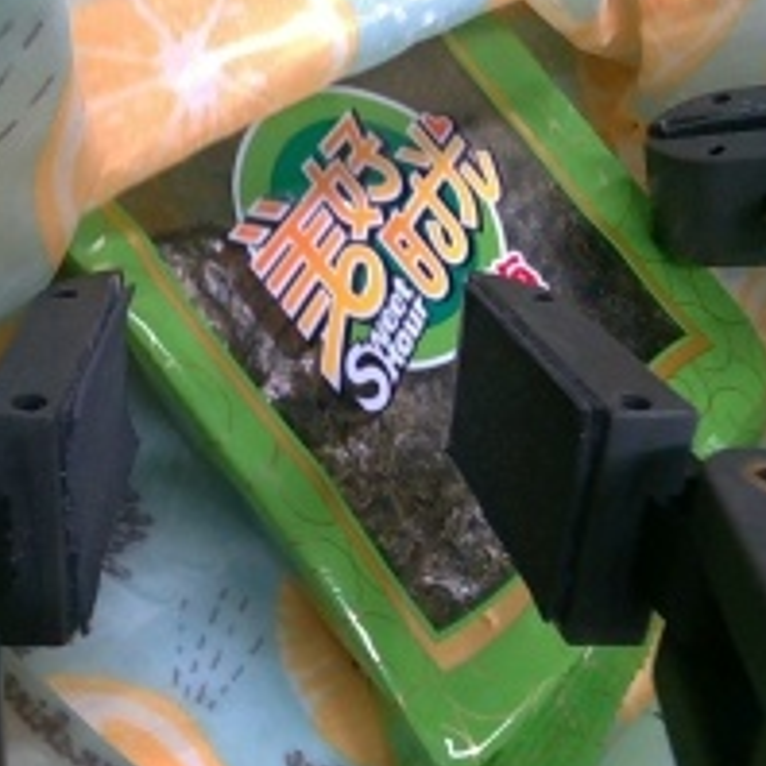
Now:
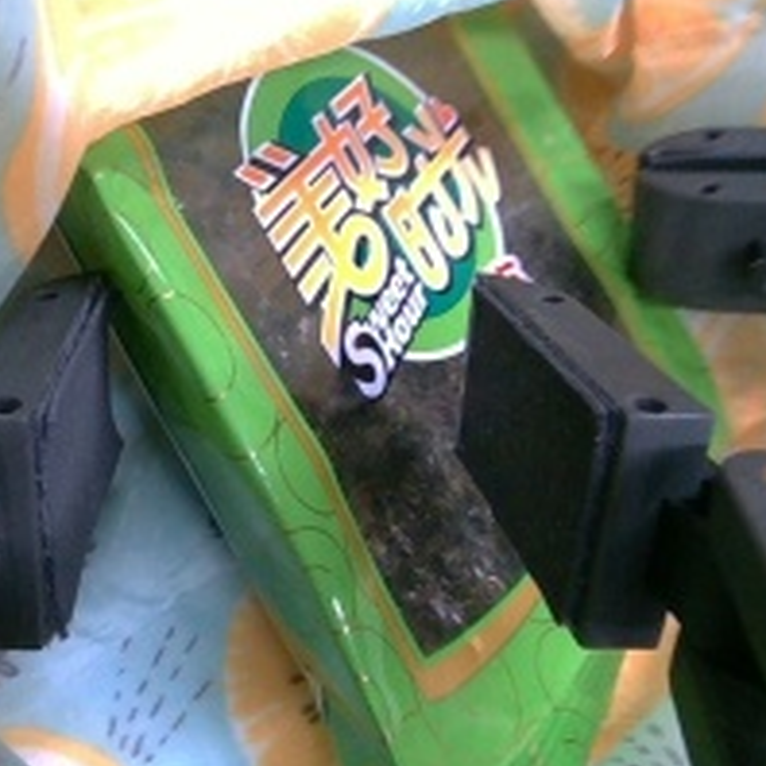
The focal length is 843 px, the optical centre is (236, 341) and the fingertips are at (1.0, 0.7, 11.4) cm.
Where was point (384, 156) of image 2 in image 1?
[377, 184]
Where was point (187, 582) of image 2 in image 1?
[236, 550]
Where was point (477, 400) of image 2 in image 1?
[467, 404]
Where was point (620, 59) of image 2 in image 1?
[625, 41]
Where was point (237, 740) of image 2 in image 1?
[293, 690]
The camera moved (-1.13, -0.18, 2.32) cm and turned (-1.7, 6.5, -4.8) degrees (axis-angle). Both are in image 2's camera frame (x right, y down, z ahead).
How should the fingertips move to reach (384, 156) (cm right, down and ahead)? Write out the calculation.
Match in image 1: (377, 184)
Lens distortion: small
Corrected for the turn = (377, 184) rotated by (1.7, -6.5, 4.8) degrees = (294, 169)
Shift in x = 294 - 384 = -90 px
Pixels from centre = 294 - 236 = 58 px
Depth = (focal length × move right - pixels from centre × move ahead) / shift = (843 × (-1.13) - 58 × 2.32) / (-90) = (-952.59 - 134.56) / (-90) = -1087.15 / (-90) = 12.1 cm
Right of the camera = (x - centre x) × depth / focal length = (384 - 236) × 12.1 / 843 = 2.1 cm
Down from the camera = (y - centre y) × depth / focal length = (156 - 341) × 12.1 / 843 = -2.7 cm
Offset = (right, down, depth) - fingertips = (2.1, -2.7, 12.1) - (1.0, 0.7, 11.4) = (1.1, -3.4, 0.7) cm
Would the fingertips close on that exact spot? no
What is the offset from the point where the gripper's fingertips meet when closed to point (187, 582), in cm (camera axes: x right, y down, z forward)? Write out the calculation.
Match in image 1: (236, 550)
Lens distortion: small
Corrected for the turn = (236, 550) rotated by (1.7, -6.5, 4.8) degrees = (124, 520)
Shift in x = 124 - 187 = -63 px
Pixels from centre = 124 - 236 = -112 px
Depth = (focal length × move right - pixels from centre × move ahead) / shift = (843 × (-1.13) - (-112) × 2.32) / (-63) = (-952.59 - (-259.84)) / (-63) = -692.75 / (-63) = 11.0 cm
Right of the camera = (x - centre x) × depth / focal length = (187 - 236) × 11.0 / 843 = -0.6 cm
Down from the camera = (y - centre y) × depth / focal length = (582 - 341) × 11.0 / 843 = 3.1 cm
Offset = (right, down, depth) - fingertips = (-0.6, 3.1, 11.0) - (1.0, 0.7, 11.4) = (-1.6, 2.4, -0.4) cm
Would the fingertips close on that exact spot? no
